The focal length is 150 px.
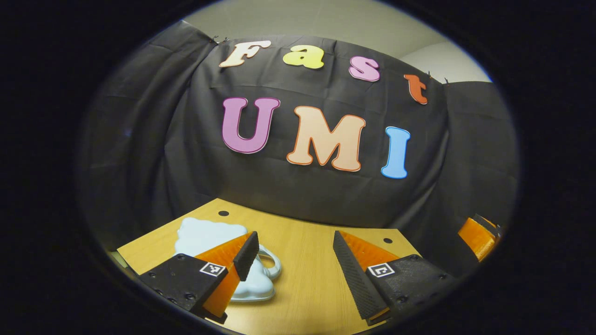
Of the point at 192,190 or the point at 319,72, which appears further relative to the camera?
the point at 192,190

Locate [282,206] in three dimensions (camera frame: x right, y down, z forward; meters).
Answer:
(-0.072, 0.196, 0.700)

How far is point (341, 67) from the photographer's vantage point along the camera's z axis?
1.847 ft

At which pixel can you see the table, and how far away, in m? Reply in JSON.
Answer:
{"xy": [307, 260], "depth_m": 0.424}

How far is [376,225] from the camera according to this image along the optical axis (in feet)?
2.19

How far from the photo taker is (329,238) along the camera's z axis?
1.907 feet

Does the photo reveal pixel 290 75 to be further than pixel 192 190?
No

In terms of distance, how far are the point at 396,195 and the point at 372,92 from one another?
1.935ft

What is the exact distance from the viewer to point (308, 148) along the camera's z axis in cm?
61.9

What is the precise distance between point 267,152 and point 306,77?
0.45 metres

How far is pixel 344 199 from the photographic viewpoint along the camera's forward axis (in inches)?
25.67

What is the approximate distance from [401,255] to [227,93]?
1218 mm

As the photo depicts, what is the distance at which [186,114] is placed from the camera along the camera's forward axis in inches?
26.05

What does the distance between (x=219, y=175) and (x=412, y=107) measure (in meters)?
1.12

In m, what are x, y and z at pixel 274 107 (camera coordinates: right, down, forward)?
(-0.100, -0.322, 0.605)

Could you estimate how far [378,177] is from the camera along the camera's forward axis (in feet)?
2.02

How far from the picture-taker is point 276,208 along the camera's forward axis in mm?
708
